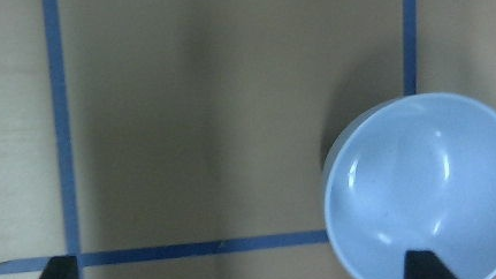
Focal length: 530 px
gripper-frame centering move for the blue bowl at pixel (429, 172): right: 5.9 inches, down: 1.4 inches
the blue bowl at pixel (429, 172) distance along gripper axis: 8.4 inches
